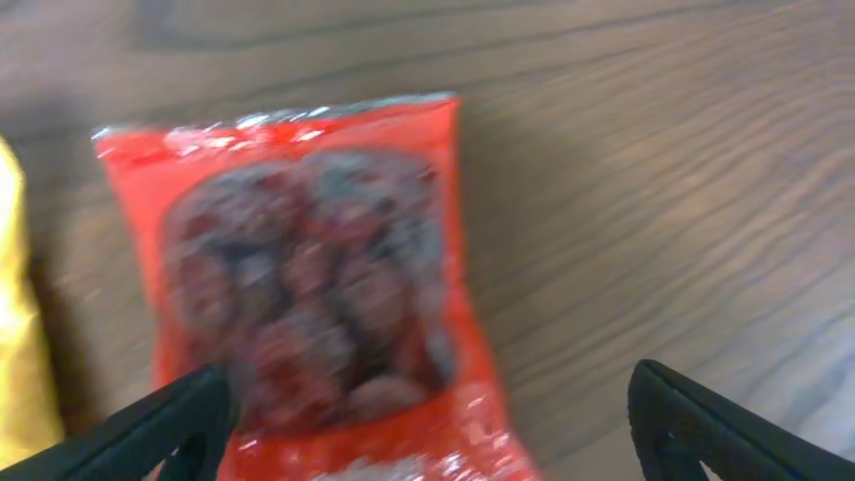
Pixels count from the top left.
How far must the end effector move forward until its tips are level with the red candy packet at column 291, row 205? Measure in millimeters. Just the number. 47
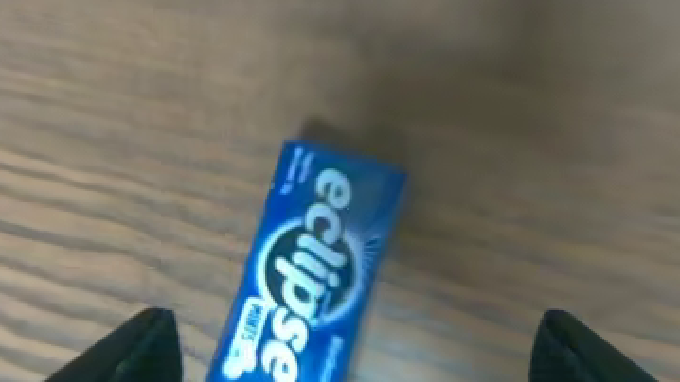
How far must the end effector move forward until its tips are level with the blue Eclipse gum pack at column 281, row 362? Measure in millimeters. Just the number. 55
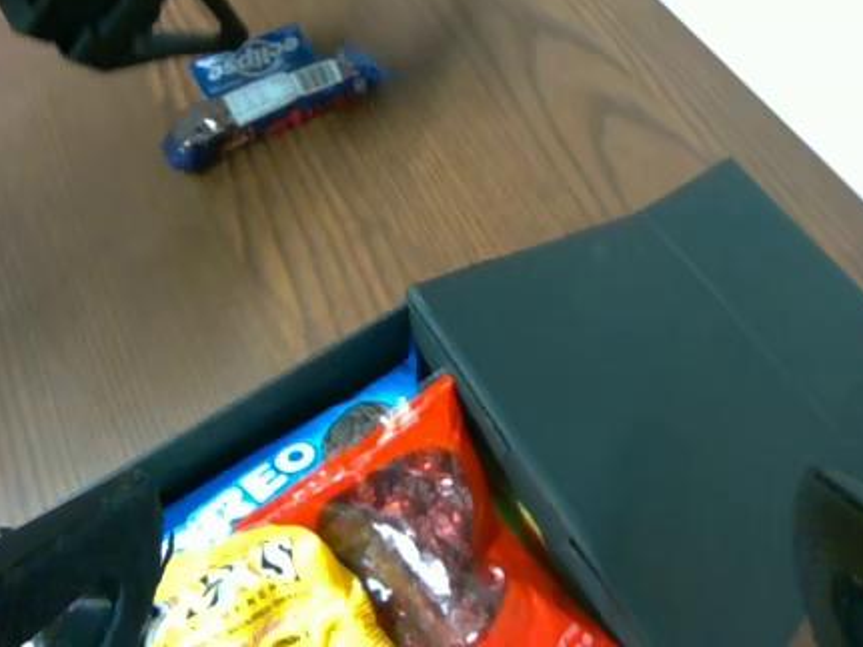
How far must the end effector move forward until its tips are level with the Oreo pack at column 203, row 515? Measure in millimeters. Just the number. 140
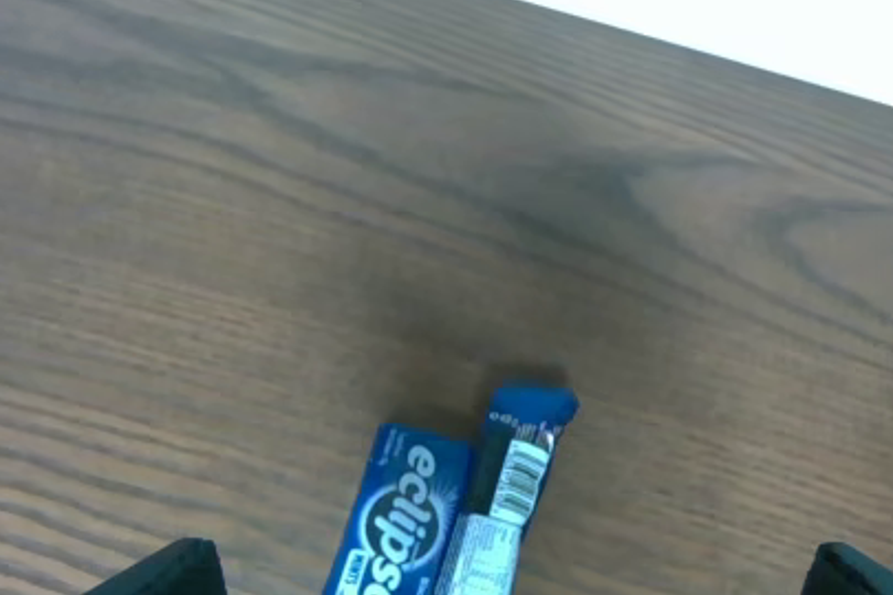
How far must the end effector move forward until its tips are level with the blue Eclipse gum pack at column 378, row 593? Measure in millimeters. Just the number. 112
